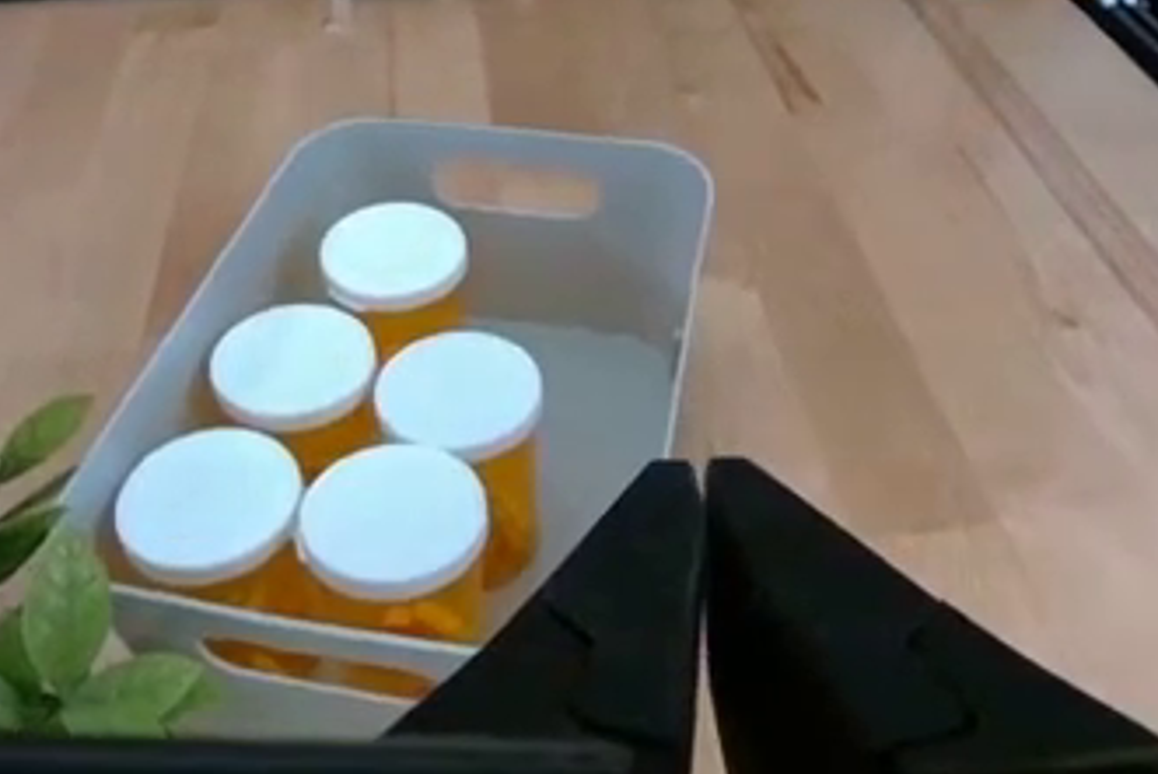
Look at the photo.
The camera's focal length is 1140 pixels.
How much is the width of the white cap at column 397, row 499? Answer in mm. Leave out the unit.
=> 42
